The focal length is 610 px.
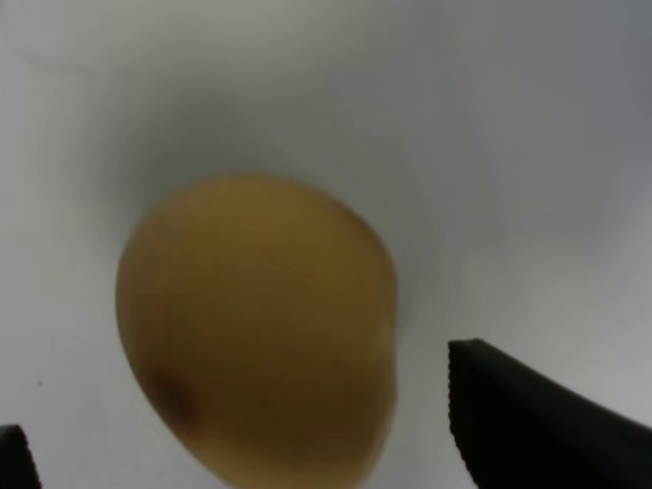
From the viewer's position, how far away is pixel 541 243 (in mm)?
175

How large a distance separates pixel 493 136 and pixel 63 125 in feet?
0.400

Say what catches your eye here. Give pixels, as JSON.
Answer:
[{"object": "potato", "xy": [254, 325]}]

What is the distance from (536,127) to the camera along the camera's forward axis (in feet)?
0.565

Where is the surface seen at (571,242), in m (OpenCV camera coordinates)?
(0.070, -0.002, 0.174)

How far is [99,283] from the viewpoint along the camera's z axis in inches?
7.09

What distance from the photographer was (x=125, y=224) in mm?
179

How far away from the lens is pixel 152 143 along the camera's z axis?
0.579 ft

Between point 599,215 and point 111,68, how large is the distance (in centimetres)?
14.3

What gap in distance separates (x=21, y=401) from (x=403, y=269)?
0.390 ft

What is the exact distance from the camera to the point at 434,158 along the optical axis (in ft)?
0.570

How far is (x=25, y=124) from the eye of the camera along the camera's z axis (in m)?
0.177

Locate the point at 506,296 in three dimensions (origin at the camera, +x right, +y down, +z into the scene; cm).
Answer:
(5.2, 1.4, 17.6)

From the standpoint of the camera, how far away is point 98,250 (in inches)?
7.06

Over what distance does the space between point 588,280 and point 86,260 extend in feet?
0.473
